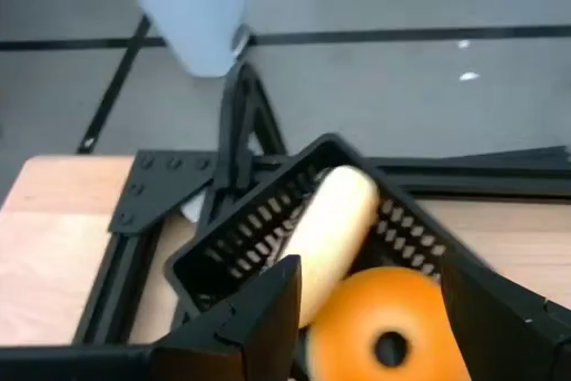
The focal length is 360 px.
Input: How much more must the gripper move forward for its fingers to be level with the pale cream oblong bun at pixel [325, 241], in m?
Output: 0.054
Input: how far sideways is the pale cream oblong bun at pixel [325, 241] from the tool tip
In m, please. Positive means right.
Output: -0.016
